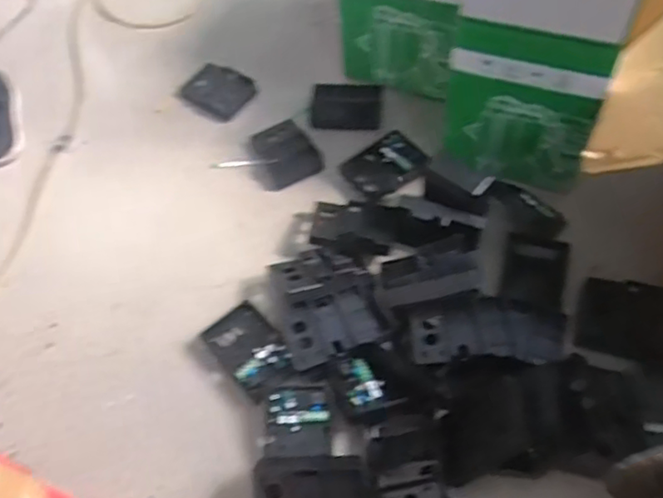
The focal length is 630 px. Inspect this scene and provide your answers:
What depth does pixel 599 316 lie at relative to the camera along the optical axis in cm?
83.0

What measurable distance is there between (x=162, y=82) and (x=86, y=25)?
237 millimetres

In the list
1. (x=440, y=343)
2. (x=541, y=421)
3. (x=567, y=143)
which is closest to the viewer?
(x=541, y=421)

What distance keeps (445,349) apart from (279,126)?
1.592 feet

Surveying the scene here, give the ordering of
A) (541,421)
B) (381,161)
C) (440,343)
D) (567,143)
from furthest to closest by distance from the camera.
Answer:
1. (381,161)
2. (567,143)
3. (440,343)
4. (541,421)

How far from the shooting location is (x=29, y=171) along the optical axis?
1.034 meters

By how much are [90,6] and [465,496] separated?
3.829ft

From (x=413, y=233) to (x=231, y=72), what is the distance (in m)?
0.472

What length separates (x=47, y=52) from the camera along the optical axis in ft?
3.855

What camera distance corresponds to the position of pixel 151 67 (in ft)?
3.951

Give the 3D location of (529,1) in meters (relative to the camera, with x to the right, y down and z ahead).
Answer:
(0.220, -0.274, 0.696)

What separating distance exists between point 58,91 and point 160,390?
1.976 ft

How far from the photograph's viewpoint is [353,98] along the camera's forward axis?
113.7cm

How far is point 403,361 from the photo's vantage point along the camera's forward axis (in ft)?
2.576

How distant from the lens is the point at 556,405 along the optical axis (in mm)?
701

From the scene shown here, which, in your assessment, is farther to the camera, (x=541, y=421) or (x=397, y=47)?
(x=397, y=47)

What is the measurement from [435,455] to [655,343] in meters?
0.322

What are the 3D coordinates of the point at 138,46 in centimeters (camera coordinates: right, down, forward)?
(-38.4, -40.3, 124.8)

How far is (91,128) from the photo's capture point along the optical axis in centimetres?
108.8

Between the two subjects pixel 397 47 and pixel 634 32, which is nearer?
pixel 634 32

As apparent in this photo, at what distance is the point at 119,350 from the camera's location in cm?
88.9

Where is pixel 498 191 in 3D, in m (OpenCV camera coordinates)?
(0.247, -0.084, 0.926)

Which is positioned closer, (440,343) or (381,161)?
(440,343)
